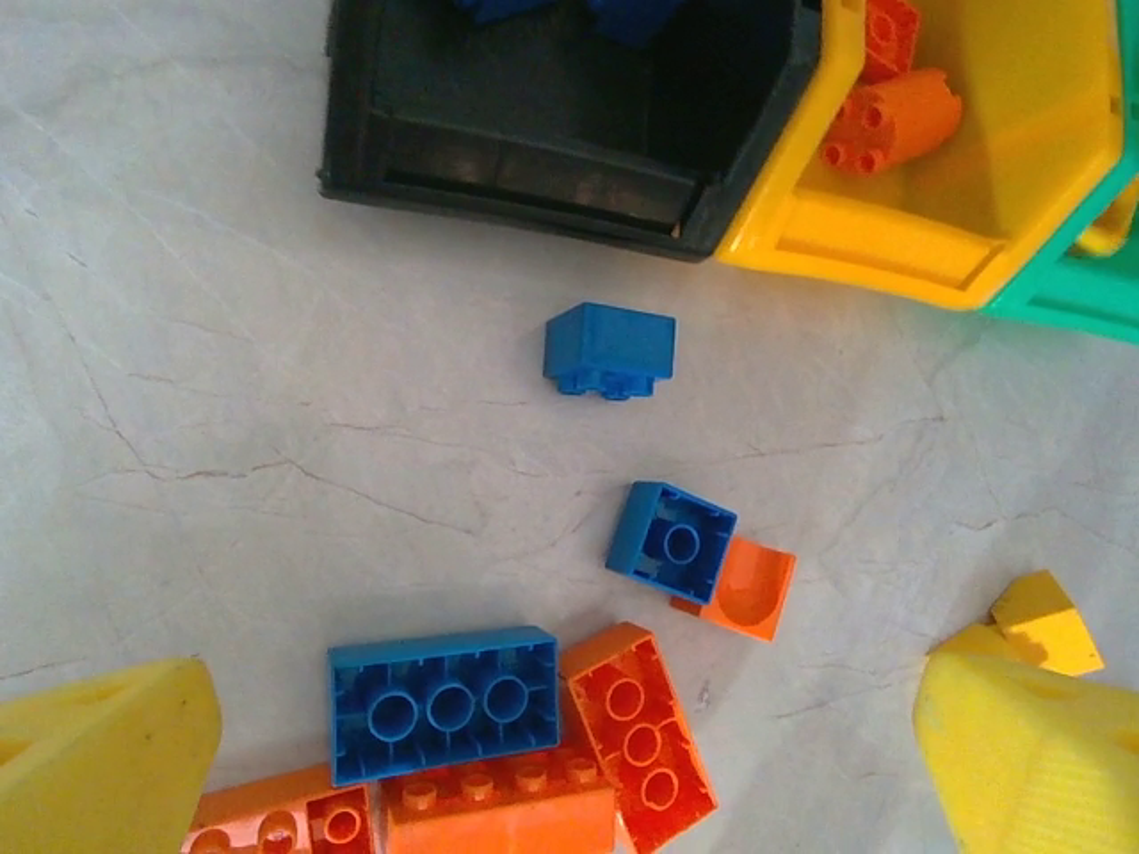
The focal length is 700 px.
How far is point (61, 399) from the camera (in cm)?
18.2
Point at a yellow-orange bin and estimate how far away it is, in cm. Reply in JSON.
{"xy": [938, 230], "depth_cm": 23.6}
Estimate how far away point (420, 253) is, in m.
0.219
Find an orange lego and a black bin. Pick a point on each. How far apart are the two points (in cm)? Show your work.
Orange lego: at (547, 801), depth ≈ 19.4 cm
Black bin: at (673, 116), depth ≈ 22.8 cm
Offset in the image plane ≈ 21.1 cm
Depth offset = 22.8 - 19.4 = 3.4 cm
Straight-line distance = √(offset in the image plane² + depth offset²) = √(21.1² + 3.4²) = 21.4 cm
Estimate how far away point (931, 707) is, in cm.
9.1
